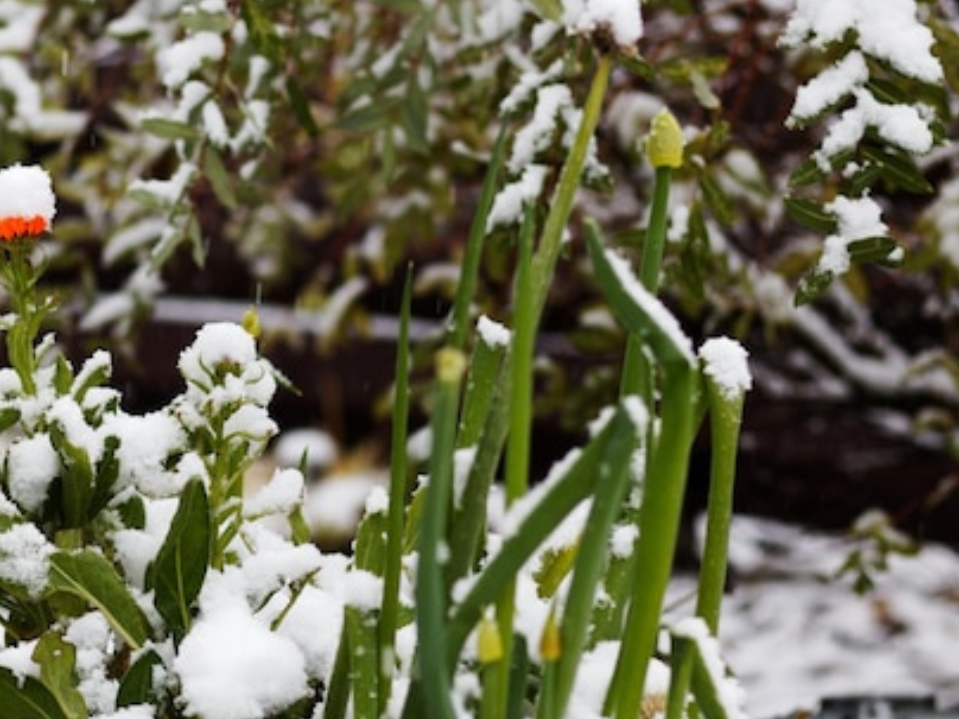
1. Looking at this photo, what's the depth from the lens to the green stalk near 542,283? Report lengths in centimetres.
99.7 centimetres
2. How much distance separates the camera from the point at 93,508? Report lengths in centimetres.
120.8 centimetres
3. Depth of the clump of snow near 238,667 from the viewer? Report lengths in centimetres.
107.9 centimetres
